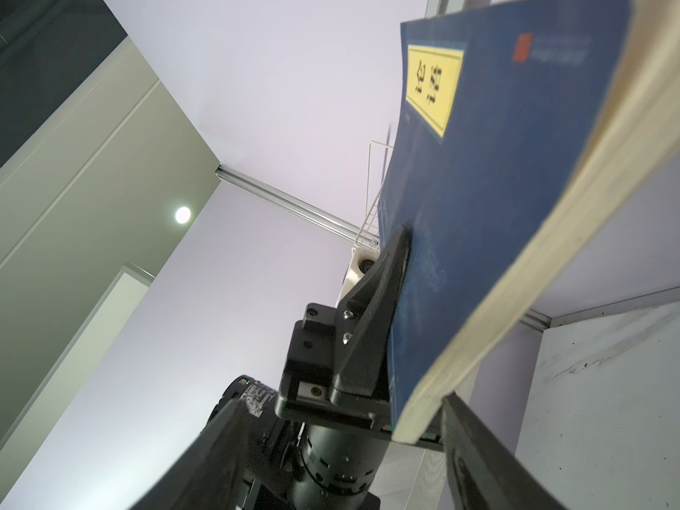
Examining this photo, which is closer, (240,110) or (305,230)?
(240,110)

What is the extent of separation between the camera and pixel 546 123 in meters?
0.057

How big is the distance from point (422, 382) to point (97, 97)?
1.928 m

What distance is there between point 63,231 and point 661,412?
2.084 metres

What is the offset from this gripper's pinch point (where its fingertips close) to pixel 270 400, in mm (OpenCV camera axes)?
(-52, 56, 126)

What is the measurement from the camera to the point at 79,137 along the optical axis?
4.519 feet

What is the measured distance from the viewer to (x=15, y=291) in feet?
4.406

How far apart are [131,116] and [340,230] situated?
4.911 ft

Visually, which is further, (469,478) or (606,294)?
(606,294)

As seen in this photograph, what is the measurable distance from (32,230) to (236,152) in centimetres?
131.6

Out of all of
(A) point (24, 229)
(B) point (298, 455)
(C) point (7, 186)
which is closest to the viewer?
(B) point (298, 455)

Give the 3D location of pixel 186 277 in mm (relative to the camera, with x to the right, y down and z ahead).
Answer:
(-416, 55, 779)

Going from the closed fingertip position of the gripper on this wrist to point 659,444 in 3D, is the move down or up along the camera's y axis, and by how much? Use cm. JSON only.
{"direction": "down", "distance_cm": 15.2}

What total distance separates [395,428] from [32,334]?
2071 millimetres

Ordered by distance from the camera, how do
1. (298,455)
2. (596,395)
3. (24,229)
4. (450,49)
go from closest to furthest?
(450,49)
(298,455)
(596,395)
(24,229)

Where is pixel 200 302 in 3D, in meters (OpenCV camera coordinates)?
(-0.366, 0.115, 0.755)

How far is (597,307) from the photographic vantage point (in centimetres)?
52.9

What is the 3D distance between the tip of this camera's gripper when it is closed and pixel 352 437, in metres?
0.081

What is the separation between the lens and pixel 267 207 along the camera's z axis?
2.680ft

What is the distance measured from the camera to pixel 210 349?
2.354 feet

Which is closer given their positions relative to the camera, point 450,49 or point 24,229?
point 450,49

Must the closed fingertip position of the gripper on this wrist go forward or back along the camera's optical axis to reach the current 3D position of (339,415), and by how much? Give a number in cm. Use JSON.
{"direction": "forward", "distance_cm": 5.8}

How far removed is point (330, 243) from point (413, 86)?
59.8 cm

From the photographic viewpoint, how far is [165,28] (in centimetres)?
44.5

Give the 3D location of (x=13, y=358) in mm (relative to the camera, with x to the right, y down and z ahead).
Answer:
(-1591, 473, 1414)

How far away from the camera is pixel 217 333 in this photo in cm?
72.7

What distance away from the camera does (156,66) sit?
21.85 inches
